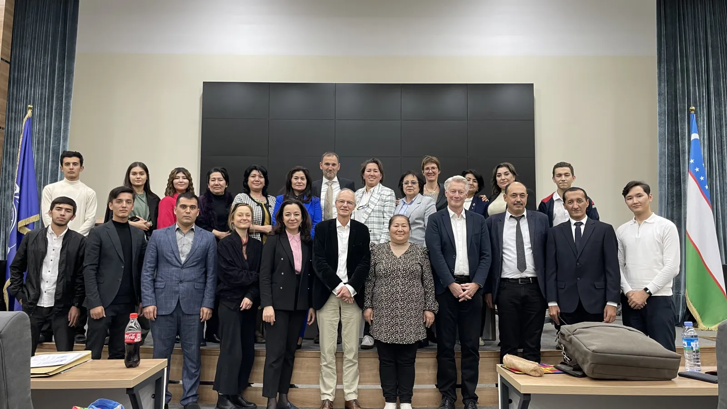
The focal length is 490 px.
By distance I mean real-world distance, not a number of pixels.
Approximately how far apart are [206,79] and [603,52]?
5446 mm

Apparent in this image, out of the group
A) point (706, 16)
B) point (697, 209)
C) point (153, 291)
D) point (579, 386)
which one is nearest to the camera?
point (579, 386)

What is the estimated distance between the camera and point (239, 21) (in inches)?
267

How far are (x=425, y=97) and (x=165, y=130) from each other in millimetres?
3545

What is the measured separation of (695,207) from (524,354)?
295 cm

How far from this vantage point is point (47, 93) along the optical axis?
20.5ft

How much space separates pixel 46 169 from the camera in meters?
6.14

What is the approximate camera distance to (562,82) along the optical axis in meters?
6.64

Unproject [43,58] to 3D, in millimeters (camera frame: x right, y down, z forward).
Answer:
(-4154, -1896, 6309)

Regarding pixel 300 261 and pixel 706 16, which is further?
pixel 706 16

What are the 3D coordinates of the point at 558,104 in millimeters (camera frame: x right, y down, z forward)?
(2645, -1361, 6605)

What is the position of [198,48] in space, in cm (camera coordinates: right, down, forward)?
(-227, -215, 671)

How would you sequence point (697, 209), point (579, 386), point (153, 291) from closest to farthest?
1. point (579, 386)
2. point (153, 291)
3. point (697, 209)

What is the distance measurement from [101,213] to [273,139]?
2.65 meters

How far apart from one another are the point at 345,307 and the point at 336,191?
48.7 inches

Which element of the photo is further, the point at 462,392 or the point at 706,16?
the point at 706,16

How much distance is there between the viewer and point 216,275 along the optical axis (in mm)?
3521

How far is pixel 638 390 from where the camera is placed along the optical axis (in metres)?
2.22

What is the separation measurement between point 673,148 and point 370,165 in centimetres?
430

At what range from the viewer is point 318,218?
4.11m

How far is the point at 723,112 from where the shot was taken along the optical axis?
236 inches

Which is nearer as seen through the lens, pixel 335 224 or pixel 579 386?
pixel 579 386

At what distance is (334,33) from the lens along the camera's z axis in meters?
6.77
